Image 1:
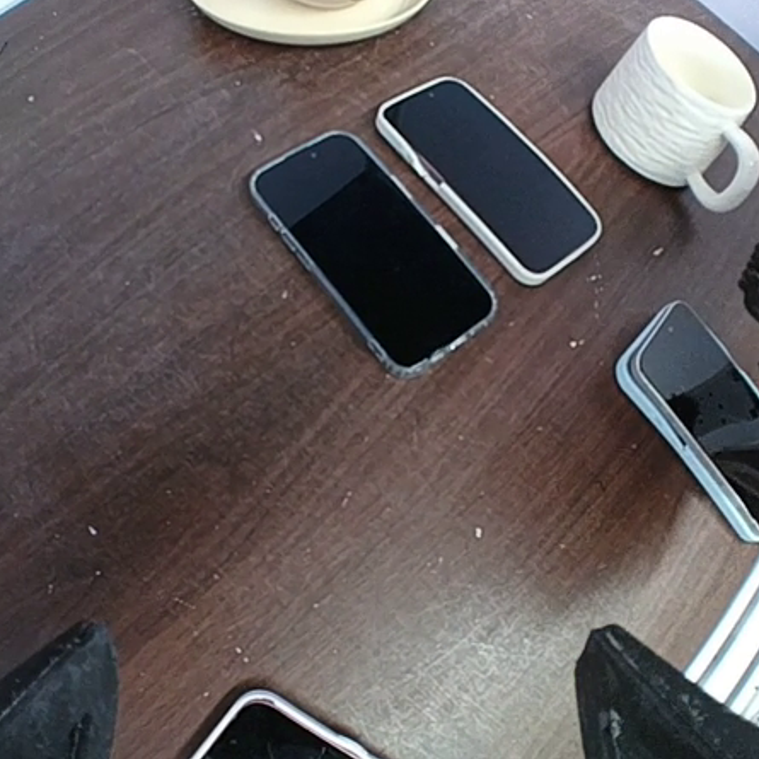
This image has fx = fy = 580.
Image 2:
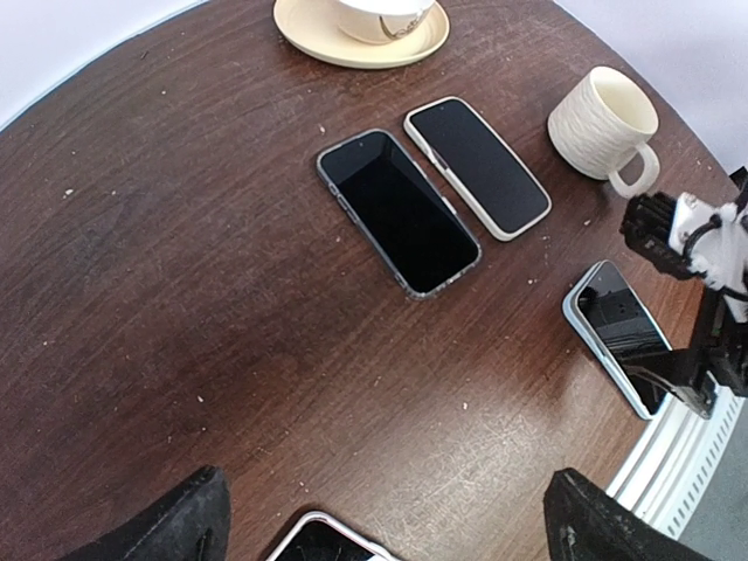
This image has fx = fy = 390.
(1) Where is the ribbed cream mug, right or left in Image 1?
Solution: Right.
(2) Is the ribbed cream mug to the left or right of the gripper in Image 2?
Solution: Right.
